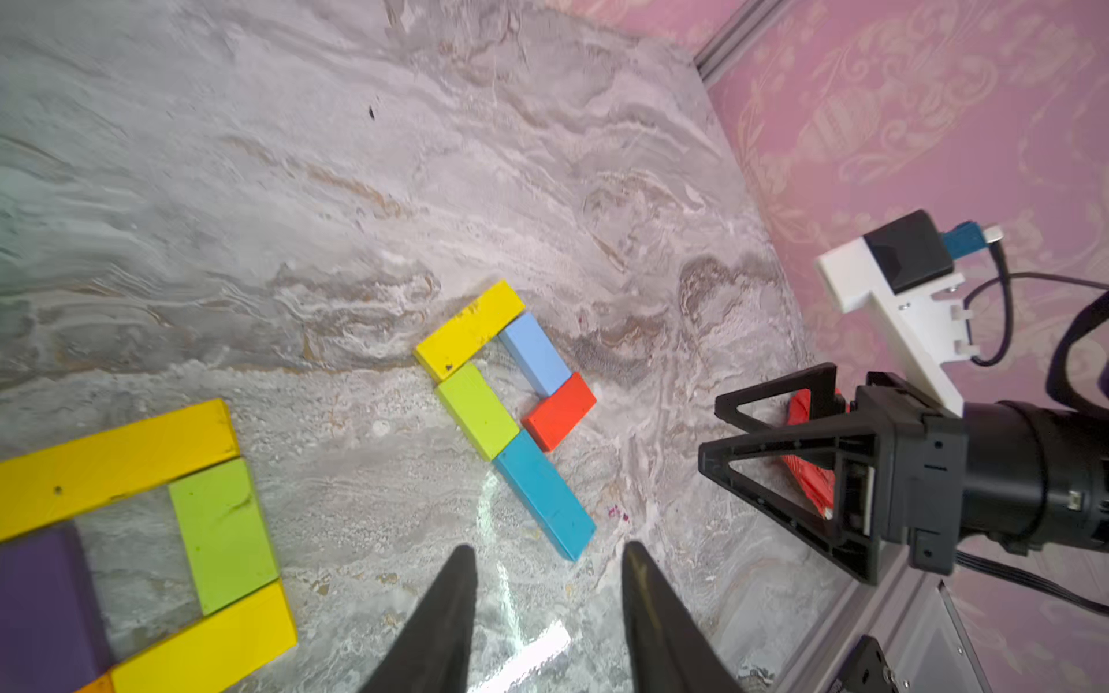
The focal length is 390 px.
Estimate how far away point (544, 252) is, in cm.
35.8
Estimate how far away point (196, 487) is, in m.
0.19
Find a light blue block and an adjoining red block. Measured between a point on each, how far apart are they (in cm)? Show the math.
Light blue block: pixel (525, 468), depth ≈ 27.5 cm
Adjoining red block: pixel (552, 420), depth ≈ 29.7 cm
Difference across the image ≈ 3.3 cm
Depth difference = 29.7 − 27.5 = 2.2 cm
Straight-line distance = √(difference across the image² + depth difference²) = √(3.3² + 2.2²) = 4.0 cm
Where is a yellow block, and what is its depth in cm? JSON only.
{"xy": [190, 441], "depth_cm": 19.3}
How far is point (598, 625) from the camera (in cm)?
28.4
